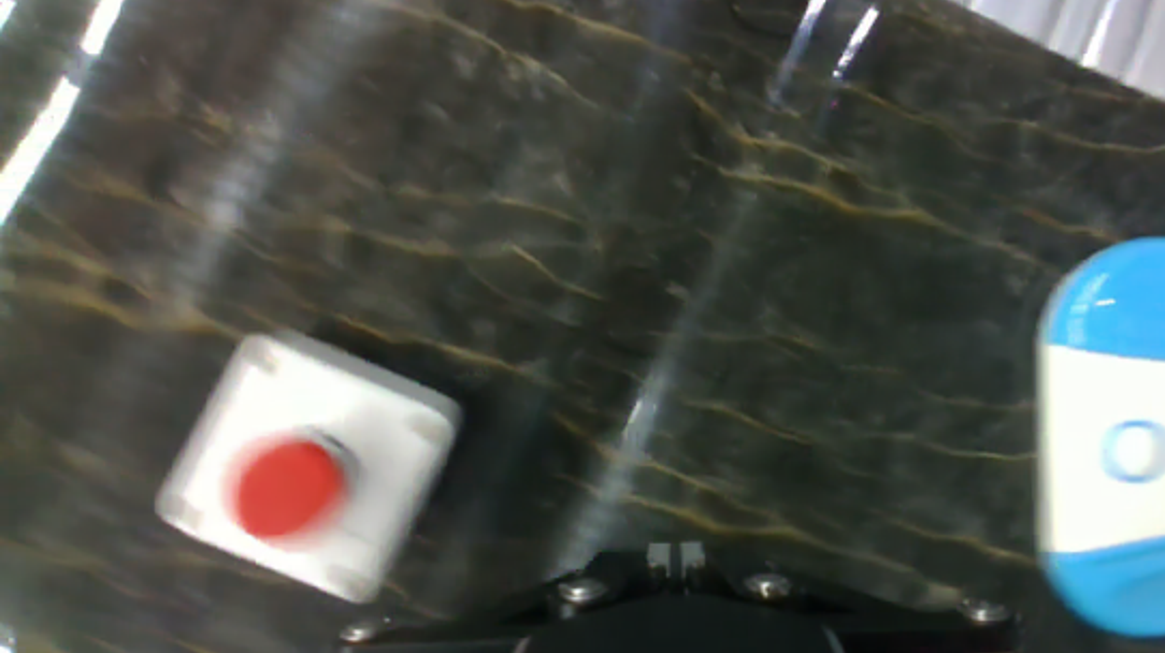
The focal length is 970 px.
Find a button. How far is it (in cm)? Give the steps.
Position in the image: (1140, 452)
Edges: (1138, 422), (1138, 482)
Size in pixels = 482 − 422 = 60 px
Physical size ≈ 2.5 cm
Distance from the camera = focal length × physical size / size in pixels = 970 × 2.5 / 60 = 40.4 cm
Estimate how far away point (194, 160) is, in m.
0.38
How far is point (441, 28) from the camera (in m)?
0.39
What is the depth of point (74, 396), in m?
0.38
